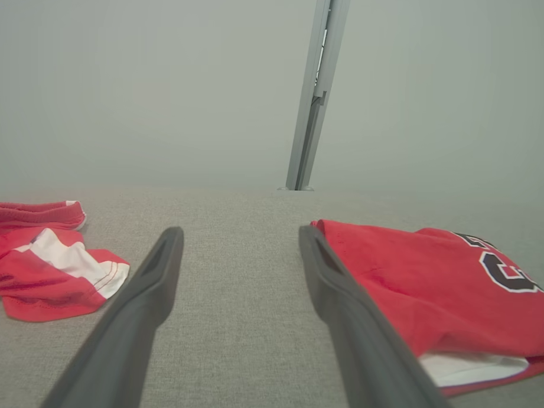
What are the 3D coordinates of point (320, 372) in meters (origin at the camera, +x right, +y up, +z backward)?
(0.035, -0.122, -0.206)

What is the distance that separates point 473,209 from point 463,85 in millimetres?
404

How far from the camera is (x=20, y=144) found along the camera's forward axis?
0.643m

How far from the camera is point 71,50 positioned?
58.5 cm

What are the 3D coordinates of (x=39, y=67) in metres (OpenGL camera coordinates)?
(-0.505, 0.301, -0.584)

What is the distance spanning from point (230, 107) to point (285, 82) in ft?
0.473

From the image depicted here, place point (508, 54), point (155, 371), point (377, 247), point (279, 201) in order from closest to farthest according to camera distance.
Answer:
point (155, 371), point (377, 247), point (279, 201), point (508, 54)

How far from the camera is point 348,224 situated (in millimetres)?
294

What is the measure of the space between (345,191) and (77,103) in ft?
2.360

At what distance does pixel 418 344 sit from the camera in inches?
7.80

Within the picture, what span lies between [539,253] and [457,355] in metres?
0.322

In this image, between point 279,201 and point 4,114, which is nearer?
point 279,201

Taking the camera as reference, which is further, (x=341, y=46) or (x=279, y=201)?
(x=341, y=46)

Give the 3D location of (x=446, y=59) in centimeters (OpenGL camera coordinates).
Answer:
(42.2, 35.0, -73.7)

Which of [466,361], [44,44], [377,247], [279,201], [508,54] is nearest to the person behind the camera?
[466,361]

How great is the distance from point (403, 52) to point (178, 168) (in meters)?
0.616

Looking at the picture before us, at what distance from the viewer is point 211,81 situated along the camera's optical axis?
2.195ft

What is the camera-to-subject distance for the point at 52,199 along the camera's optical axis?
0.363 m

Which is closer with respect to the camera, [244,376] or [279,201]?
[244,376]

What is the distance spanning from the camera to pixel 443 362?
0.209 meters

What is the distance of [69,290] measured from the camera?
211 mm

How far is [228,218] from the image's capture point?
14.65 inches

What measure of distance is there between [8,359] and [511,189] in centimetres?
120.0
